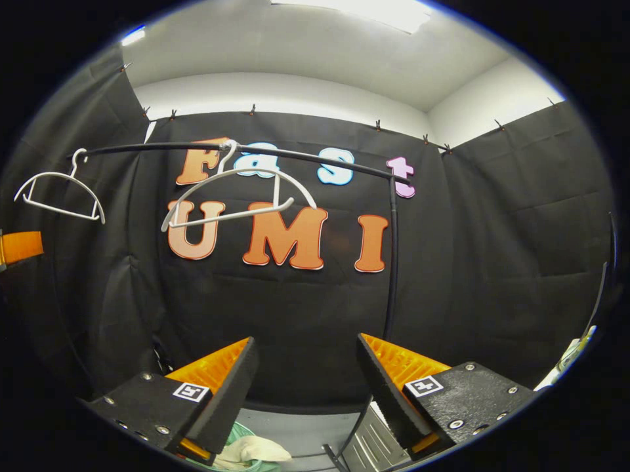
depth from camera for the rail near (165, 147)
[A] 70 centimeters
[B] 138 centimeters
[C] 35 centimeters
[C] 35 centimeters
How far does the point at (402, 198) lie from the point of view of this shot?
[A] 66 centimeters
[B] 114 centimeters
[B] 114 centimeters
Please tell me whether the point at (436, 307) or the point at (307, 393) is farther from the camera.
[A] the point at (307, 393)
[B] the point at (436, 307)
[B] the point at (436, 307)
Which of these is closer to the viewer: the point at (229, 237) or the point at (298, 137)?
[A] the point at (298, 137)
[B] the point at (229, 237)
[B] the point at (229, 237)
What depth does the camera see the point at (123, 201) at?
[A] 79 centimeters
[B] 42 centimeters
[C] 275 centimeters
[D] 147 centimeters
[A] 79 centimeters
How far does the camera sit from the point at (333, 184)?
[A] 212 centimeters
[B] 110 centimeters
[B] 110 centimeters
